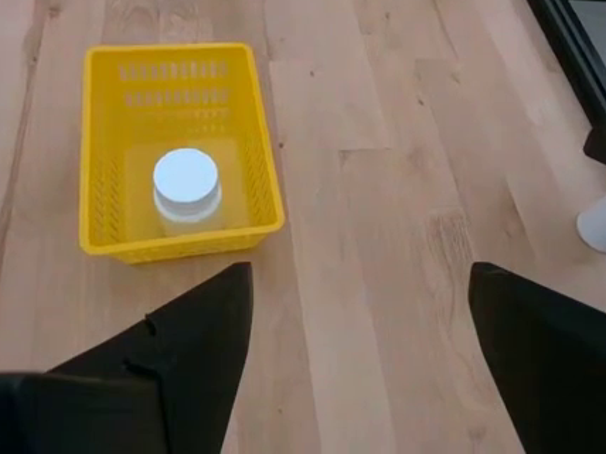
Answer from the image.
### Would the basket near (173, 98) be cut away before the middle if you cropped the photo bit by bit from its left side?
Yes.

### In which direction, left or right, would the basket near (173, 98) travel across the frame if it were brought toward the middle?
Right.

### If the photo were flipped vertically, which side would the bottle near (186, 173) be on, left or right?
Left.

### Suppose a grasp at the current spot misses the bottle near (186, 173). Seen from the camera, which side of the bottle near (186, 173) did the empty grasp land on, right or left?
Right.

